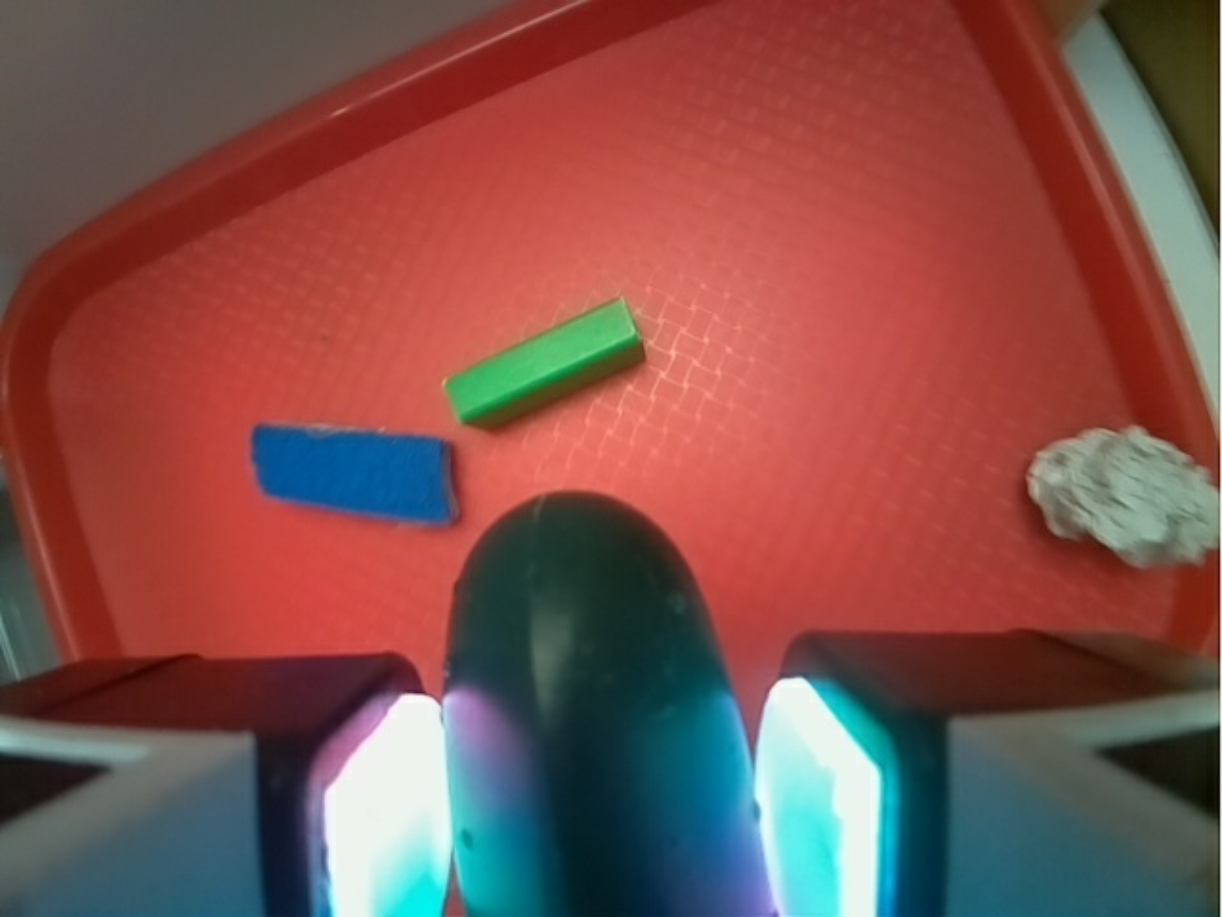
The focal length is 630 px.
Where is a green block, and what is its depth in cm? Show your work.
Pixel: (545, 360)
Opposite edges: (453, 410), (636, 327)
Span in the image = sqrt((636 - 453)^2 + (410 - 327)^2) = 201 px
Real span ≈ 6.2 cm
Depth = focal length * real span / span in the image = 630 * 6.2 / 201 = 19.4 cm
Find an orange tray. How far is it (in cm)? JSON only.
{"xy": [917, 247], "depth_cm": 20.4}
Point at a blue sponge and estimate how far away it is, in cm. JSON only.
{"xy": [356, 474], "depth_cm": 21.4}
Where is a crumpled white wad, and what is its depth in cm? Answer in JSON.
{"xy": [1121, 493], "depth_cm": 16.9}
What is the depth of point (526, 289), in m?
0.22
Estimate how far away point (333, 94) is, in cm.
21.8
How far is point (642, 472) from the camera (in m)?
0.21
